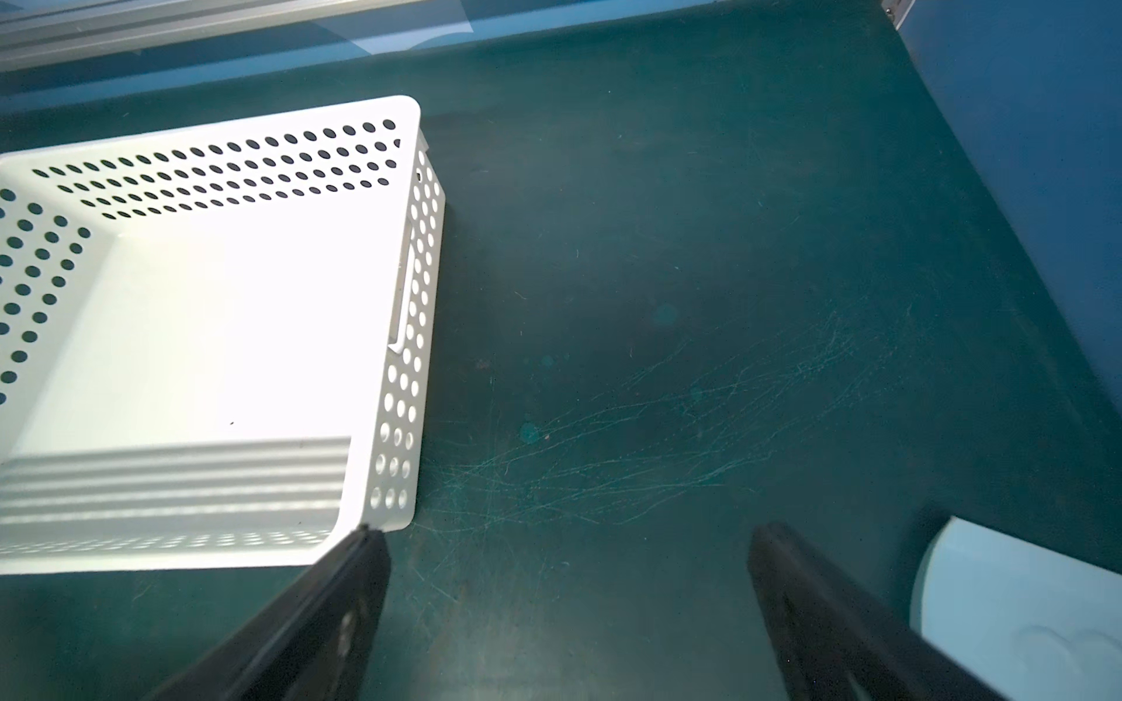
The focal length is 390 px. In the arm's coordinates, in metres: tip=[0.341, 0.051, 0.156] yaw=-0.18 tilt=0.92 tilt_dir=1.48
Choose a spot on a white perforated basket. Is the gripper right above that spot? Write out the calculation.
White perforated basket: at (220, 261)
Spot straight below the gripper: (589, 550)
Error right in the image ≈ -0.308 m
Error up in the image ≈ 0.199 m
Image right, in the arm's axes = (cos(yaw), sin(yaw)) = (cos(-0.18), sin(-0.18)) = (0.984, -0.179)
Image up, in the arm's axes = (-sin(yaw), cos(yaw)) = (0.179, 0.984)
Move = error right × image right + error up × image up = -0.308 × (0.984, -0.179) + 0.199 × (0.179, 0.984) = (-0.267, 0.251) m
New position = tip + move = (0.341, 0.051) + (-0.267, 0.251) = (0.074, 0.302) m
Distance to move = √((-0.267)² + 0.251²) = 0.366 m
Lined up (within 0.02 m)? 0.366 ≥ 0.02, so no
